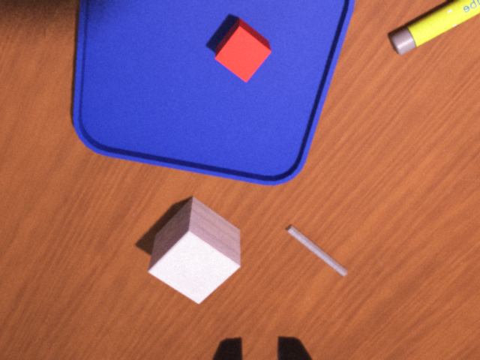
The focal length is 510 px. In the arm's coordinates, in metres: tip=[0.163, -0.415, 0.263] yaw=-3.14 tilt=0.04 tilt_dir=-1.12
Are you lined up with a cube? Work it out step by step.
Cube: at (242, 49)
Going straight down, the gripper lands at: (242, 53)
Error right in the image ≈ 0.000 m
Error up in the image ≈ 0.002 m
Image right, in the arm's axes = (cos(yaw), sin(yaw)) = (cos(-3.14), sin(-3.14)) = (-1.000, -0.002)
Image up, in the arm's axes = (-sin(yaw), cos(yaw)) = (0.002, -1.000)
Move = error right · image right + error up · image up = 0.000 · (-1.000, -0.002) + 0.002 · (0.002, -1.000) = (0.000, -0.002) m
Target = tip + move = (0.163, -0.415) + (0.000, -0.002) = (0.163, -0.417) m
Length of the move = √(0.000² + (-0.002)²) = 0.002 m
Lined up (within 0.02 m)? 0.002 < 0.02, so yes
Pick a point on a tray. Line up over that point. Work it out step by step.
Tray: at (194, 100)
Going straight down, the gripper lands at: (242, 53)
Error right in the image ≈ -0.035 m
Error up in the image ≈ -0.042 m
Image right, in the arm's axes = (cos(yaw), sin(yaw)) = (cos(-3.14), sin(-3.14)) = (-1.000, -0.002)
Image up, in the arm's axes = (-sin(yaw), cos(yaw)) = (0.002, -1.000)
Move = error right · image right + error up · image up = -0.035 · (-1.000, -0.002) + (-0.042) · (0.002, -1.000) = (0.035, 0.042) m
Target = tip + move = (0.163, -0.415) + (0.035, 0.042) = (0.198, -0.373) m
Length of the move = √(0.035² + 0.042²) = 0.055 m
Already lined up (within 0.02 m)? 0.055 ≥ 0.02, so no
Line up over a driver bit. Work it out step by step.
Driver bit: at (316, 250)
Going straight down, the gripper lands at: (242, 53)
Error right in the image ≈ 0.065 m
Error up in the image ≈ -0.180 m
Image right, in the arm's axes = (cos(yaw), sin(yaw)) = (cos(-3.14), sin(-3.14)) = (-1.000, -0.002)
Image up, in the arm's axes = (-sin(yaw), cos(yaw)) = (0.002, -1.000)
Move = error right · image right + error up · image up = 0.065 · (-1.000, -0.002) + (-0.180) · (0.002, -1.000) = (-0.065, 0.180) m
Target = tip + move = (0.163, -0.415) + (-0.065, 0.180) = (0.098, -0.235) m
Length of the move = √((-0.065)² + 0.180²) = 0.191 m
Already lined up (within 0.02 m)? 0.191 ≥ 0.02, so no
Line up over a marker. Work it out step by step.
Marker: at (437, 23)
Going straight down, the gripper lands at: (242, 53)
Error right in the image ≈ 0.130 m
Error up in the image ≈ 0.015 m
Image right, in the arm's axes = (cos(yaw), sin(yaw)) = (cos(-3.14), sin(-3.14)) = (-1.000, -0.002)
Image up, in the arm's axes = (-sin(yaw), cos(yaw)) = (0.002, -1.000)
Move = error right · image right + error up · image up = 0.130 · (-1.000, -0.002) + 0.015 · (0.002, -1.000) = (-0.130, -0.015) m
Target = tip + move = (0.163, -0.415) + (-0.130, -0.015) = (0.033, -0.430) m
Length of the move = √((-0.130)² + (-0.015)²) = 0.131 m
Already lined up (within 0.02 m)? 0.131 ≥ 0.02, so no
